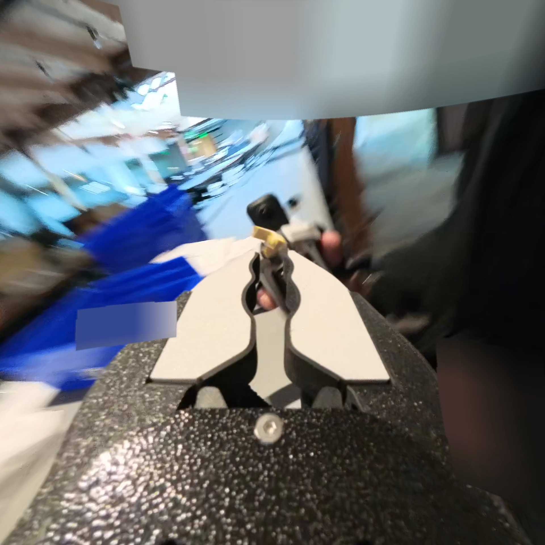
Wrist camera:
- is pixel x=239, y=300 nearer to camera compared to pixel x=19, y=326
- yes
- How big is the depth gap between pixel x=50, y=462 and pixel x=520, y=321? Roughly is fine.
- 14cm
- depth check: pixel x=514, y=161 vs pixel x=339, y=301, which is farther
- pixel x=514, y=161
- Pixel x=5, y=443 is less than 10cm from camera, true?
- no
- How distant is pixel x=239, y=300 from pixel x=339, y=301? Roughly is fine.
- 4cm
